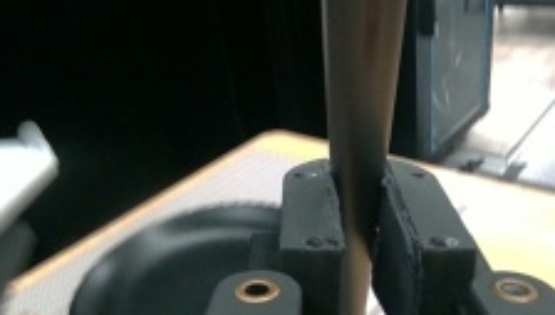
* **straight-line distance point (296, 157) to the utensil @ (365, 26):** 57.3 centimetres
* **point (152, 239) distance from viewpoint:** 48.7 centimetres
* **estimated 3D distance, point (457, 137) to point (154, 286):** 169.7 centimetres
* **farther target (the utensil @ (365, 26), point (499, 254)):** point (499, 254)
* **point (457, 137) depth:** 195.0 centimetres
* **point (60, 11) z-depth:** 113.3 centimetres
